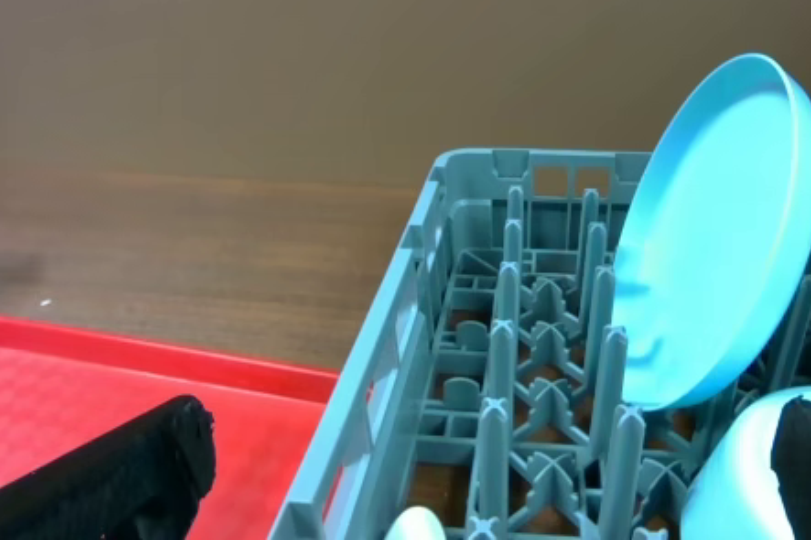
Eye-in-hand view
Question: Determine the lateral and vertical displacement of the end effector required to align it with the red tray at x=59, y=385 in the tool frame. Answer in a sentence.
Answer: Move 273 mm to the left and 183 mm down.

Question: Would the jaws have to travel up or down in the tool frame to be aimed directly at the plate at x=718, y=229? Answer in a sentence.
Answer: To aim directly at the plate at x=718, y=229, the end effector must shift, in its own frame, down.

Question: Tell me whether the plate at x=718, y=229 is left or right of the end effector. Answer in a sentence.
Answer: I'd say right.

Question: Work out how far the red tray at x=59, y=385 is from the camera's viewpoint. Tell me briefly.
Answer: Looks like 369 mm.

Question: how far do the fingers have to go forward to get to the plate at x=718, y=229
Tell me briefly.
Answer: Around 220 mm to go.

